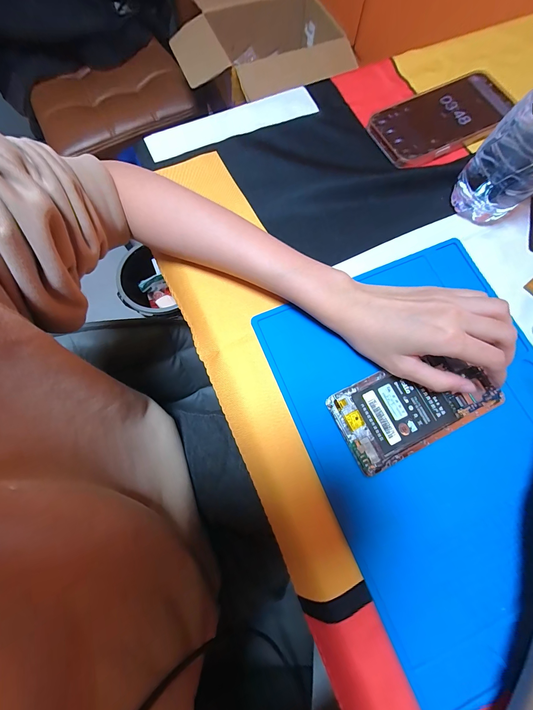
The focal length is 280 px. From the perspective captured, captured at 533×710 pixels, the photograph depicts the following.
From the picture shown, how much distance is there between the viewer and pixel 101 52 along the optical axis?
0.770 meters

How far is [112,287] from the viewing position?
0.918 metres

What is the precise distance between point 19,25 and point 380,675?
54.63 inches

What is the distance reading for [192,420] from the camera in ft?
1.428

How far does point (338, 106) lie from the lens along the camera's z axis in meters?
0.342

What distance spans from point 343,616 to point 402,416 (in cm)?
15.5

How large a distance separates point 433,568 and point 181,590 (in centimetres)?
23.4

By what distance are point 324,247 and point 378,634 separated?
1.061 feet

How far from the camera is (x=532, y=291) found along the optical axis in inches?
10.71

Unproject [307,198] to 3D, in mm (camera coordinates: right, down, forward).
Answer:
(43, -164, 291)

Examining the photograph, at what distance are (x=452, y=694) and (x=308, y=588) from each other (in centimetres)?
11.0

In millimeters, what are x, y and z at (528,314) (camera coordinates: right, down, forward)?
(251, -39, 267)

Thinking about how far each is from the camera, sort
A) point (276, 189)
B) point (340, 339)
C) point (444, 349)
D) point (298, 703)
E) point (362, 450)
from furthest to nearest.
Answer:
1. point (298, 703)
2. point (276, 189)
3. point (340, 339)
4. point (362, 450)
5. point (444, 349)

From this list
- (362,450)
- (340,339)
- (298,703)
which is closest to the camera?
(362,450)

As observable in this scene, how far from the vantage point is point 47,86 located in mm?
824

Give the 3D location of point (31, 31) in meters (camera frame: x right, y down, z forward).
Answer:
(-0.608, -0.839, 0.720)

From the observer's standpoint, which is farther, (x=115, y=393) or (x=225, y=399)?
(x=115, y=393)

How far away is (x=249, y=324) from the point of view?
258 mm

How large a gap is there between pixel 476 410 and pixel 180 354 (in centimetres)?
40.8

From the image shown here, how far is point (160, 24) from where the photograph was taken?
89.3 centimetres

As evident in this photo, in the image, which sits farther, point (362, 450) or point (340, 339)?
point (340, 339)

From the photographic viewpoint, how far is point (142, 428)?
356mm

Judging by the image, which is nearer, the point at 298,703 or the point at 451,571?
the point at 451,571
